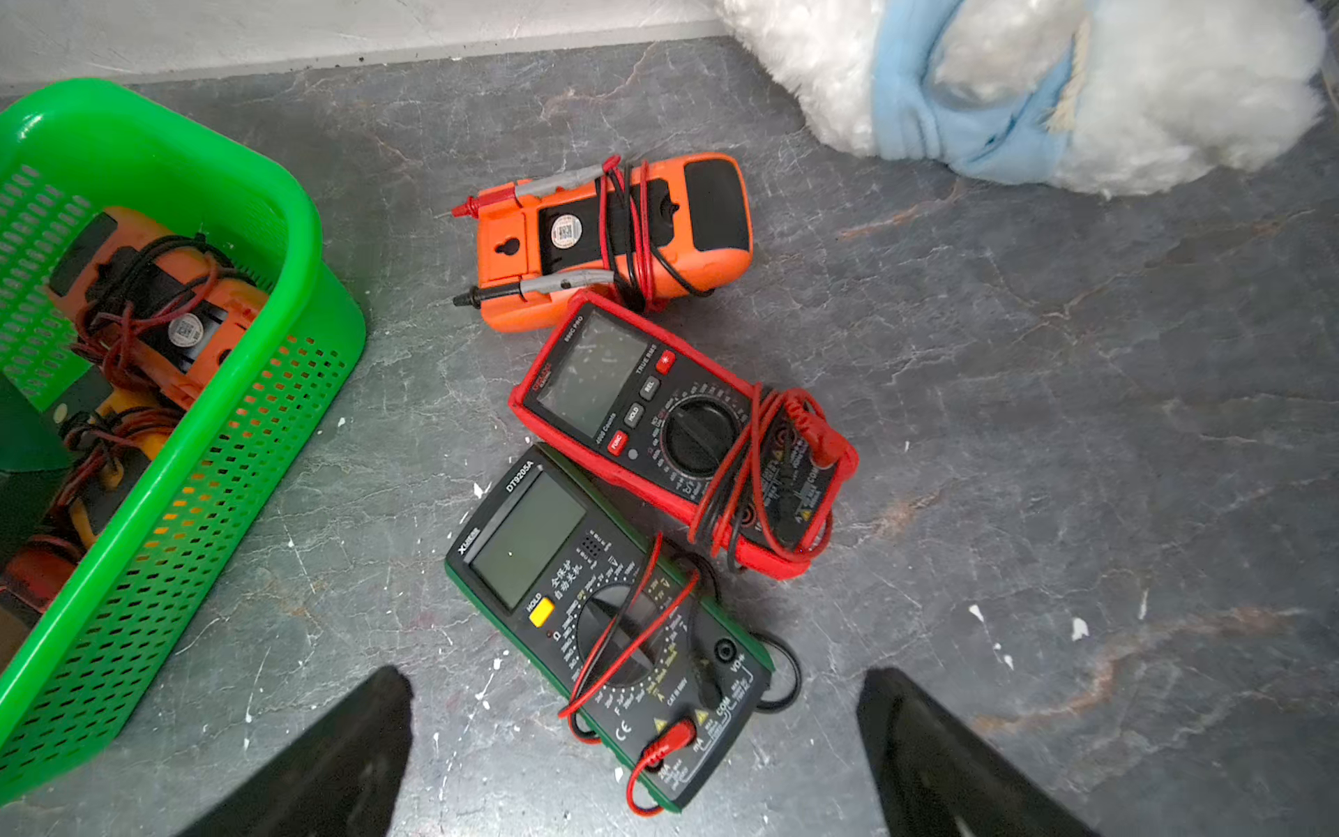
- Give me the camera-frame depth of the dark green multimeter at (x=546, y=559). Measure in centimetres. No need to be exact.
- About 25 cm
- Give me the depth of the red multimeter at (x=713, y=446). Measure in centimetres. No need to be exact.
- About 22 cm
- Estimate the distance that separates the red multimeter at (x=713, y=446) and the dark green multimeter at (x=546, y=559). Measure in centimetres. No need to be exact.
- About 11 cm
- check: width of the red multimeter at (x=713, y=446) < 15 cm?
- Yep
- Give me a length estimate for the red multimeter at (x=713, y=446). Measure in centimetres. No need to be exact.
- About 17 cm
